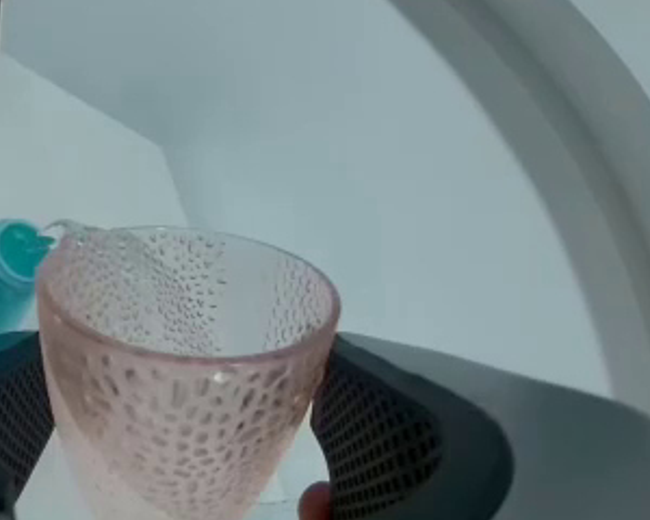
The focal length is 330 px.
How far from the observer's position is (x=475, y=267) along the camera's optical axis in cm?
57.3

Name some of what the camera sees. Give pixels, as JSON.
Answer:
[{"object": "pink dimpled stemmed glass cup", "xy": [187, 365]}]

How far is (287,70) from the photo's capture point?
0.62m

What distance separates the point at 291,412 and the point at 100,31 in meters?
1.17

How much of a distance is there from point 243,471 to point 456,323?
54.7cm

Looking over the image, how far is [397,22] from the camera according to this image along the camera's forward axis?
1.964 ft

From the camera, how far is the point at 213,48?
2.100 feet

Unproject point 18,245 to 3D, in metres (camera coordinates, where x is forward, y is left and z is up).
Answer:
(0.079, 0.101, -0.001)

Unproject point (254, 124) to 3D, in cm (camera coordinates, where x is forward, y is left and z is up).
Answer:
(62.1, 13.1, 27.4)

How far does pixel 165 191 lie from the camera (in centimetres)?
51.8

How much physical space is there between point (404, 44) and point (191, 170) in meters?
0.52

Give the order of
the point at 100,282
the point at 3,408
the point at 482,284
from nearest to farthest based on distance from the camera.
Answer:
the point at 3,408
the point at 100,282
the point at 482,284

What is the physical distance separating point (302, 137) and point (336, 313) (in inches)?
22.80

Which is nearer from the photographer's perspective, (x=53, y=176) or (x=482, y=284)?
(x=53, y=176)

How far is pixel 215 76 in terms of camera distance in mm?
635

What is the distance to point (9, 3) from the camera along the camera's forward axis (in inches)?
30.22

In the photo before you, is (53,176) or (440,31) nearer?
(53,176)

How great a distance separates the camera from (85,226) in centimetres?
28.8
